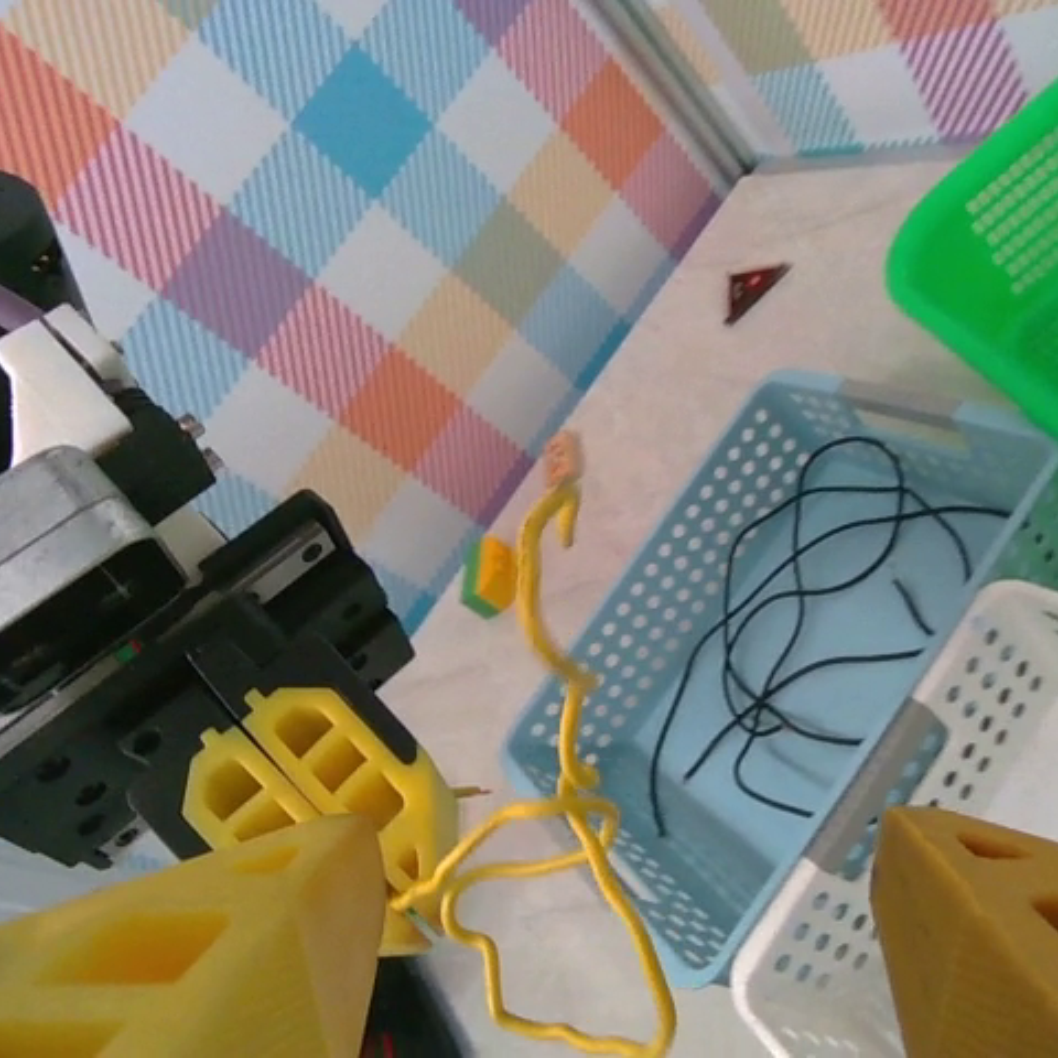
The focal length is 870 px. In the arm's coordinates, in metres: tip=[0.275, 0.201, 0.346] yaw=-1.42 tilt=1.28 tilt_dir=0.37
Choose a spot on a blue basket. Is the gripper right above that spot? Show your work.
Blue basket: at (702, 880)
Spot straight below the gripper: below the picture
Offset right in the picture ~ -0.192 m
Offset up in the picture ~ 0.141 m
Picture right, in the arm's axes = (cos(yaw), sin(yaw)) = (cos(-1.42), sin(-1.42)) = (0.150, -0.989)
Picture up, in the arm's axes = (-sin(yaw), cos(yaw)) = (0.989, 0.150)
Move = offset right * picture right + offset up * picture up = -0.192 * (0.150, -0.989) + 0.141 * (0.989, 0.150) = (0.111, 0.211) m
Target = tip + move = (0.275, 0.201) + (0.111, 0.211) = (0.386, 0.412) m
Length of the move = sqrt(0.111**2 + 0.211**2) = 0.238 m
Lined up (within 0.02 m)? 0.238 >= 0.02, so no
